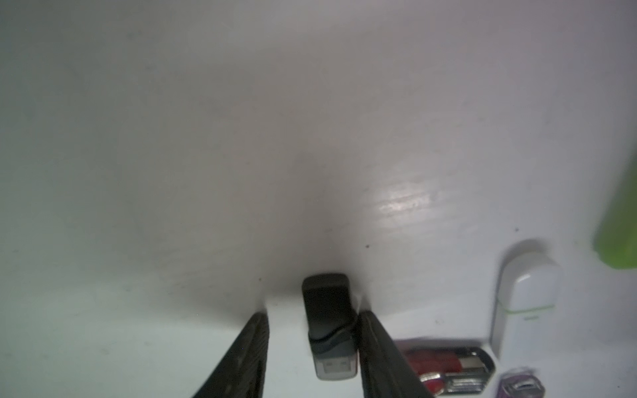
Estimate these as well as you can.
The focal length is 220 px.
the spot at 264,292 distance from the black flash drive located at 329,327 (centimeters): 2.8
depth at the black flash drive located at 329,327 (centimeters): 8.5
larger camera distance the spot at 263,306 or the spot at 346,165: spot at 263,306
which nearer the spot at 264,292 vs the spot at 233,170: spot at 233,170
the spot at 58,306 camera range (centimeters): 9.1
